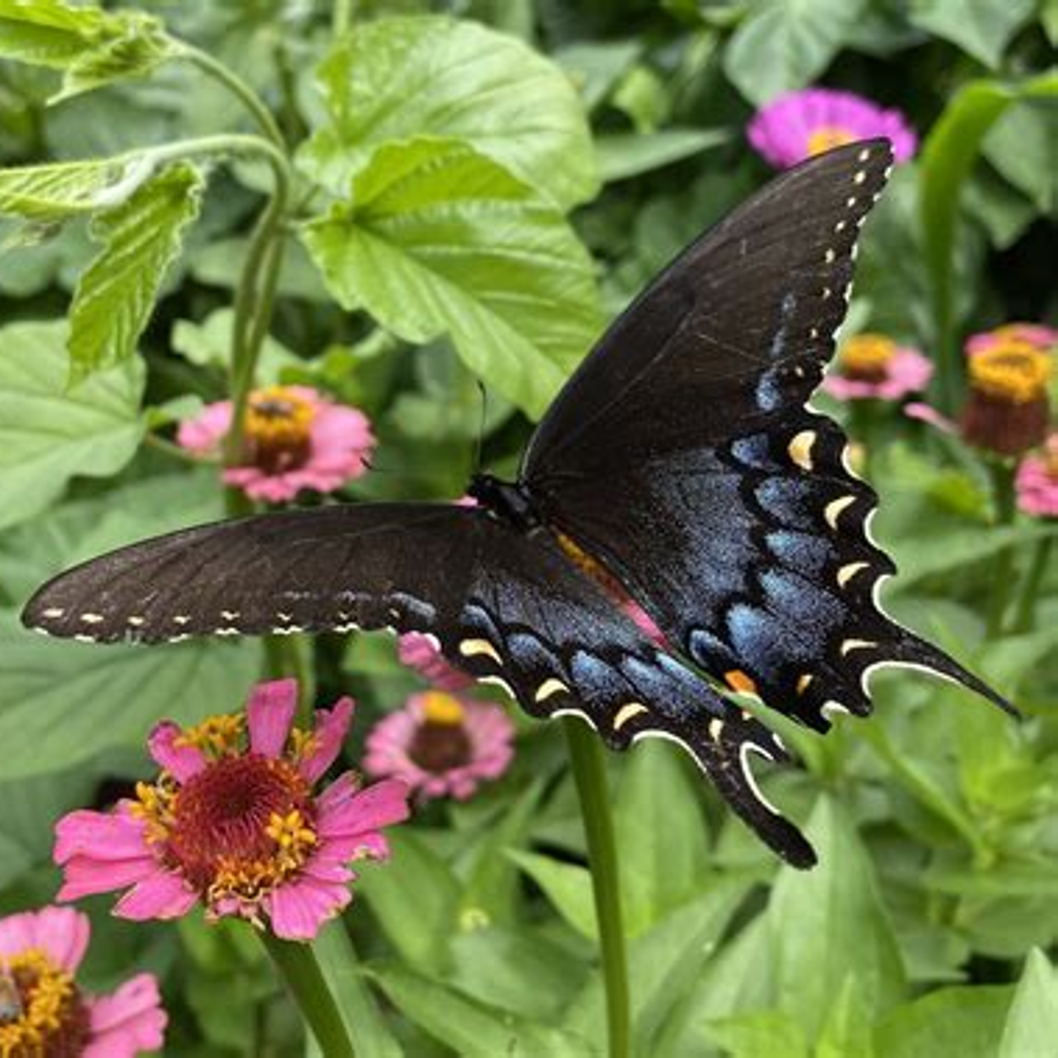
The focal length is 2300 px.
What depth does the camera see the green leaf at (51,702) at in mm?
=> 349 millimeters
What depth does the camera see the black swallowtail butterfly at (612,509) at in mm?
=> 284 millimeters
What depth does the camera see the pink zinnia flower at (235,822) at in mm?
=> 246 millimeters
